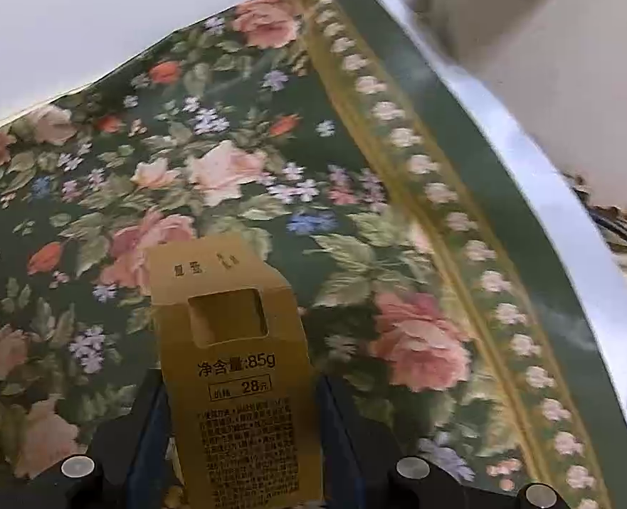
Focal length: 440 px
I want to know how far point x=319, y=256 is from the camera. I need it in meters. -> 0.226 m
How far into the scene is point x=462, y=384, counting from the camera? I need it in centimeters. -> 18.2 cm
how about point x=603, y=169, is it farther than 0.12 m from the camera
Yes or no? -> yes
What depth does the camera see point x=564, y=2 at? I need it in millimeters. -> 132 mm
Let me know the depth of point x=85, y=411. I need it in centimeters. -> 17.6 cm
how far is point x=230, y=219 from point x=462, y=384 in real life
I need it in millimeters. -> 152 mm
